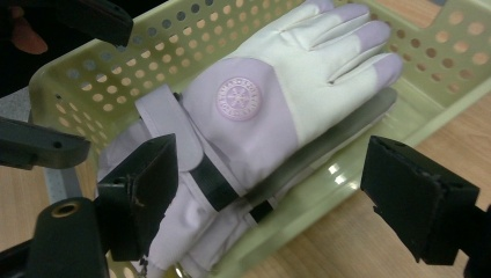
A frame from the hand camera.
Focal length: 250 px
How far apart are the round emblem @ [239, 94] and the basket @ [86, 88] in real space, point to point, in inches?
approximately 5.9 inches
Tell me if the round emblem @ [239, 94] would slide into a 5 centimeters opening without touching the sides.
yes
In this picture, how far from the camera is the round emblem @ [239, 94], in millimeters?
approximately 166 millimeters
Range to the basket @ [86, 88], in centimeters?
approximately 22.3 centimeters
